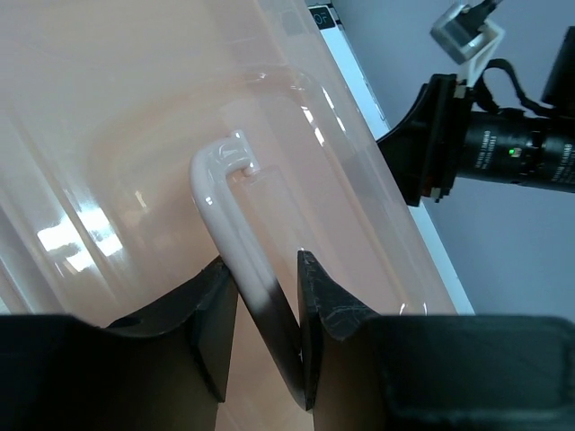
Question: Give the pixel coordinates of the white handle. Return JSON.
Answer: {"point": [235, 225]}

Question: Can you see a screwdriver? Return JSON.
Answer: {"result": false}

